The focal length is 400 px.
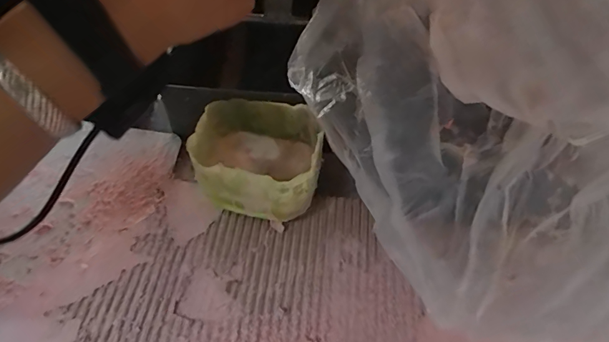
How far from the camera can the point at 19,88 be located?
0.639ft

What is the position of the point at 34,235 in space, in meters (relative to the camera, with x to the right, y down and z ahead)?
(-0.203, 0.048, 0.298)

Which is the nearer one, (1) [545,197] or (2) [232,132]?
(1) [545,197]

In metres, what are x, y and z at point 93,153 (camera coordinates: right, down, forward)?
(-0.182, -0.015, 0.344)

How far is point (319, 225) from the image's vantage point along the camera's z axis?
0.31m

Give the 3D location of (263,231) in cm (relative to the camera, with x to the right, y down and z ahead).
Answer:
(-3.3, 4.7, 31.2)

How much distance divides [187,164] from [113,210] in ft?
0.23

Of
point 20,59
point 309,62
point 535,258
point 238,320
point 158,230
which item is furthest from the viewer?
point 309,62

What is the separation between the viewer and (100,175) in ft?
1.08

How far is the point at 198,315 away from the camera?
273 mm

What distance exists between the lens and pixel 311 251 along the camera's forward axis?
0.996 ft

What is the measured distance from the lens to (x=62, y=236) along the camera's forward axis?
0.30 metres

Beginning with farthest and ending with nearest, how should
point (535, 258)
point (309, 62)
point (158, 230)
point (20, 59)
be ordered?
point (309, 62) > point (158, 230) > point (535, 258) > point (20, 59)

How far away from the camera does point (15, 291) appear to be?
27.5 centimetres

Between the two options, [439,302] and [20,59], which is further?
[439,302]

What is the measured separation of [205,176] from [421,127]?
0.15m

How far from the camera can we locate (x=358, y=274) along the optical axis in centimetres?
29.3

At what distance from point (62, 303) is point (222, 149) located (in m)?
0.16

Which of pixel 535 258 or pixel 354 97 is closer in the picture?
pixel 535 258

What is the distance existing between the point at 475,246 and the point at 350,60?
6.38 inches

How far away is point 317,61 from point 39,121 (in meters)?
0.21

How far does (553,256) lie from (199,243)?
0.773 ft

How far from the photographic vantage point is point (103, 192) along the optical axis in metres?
0.32
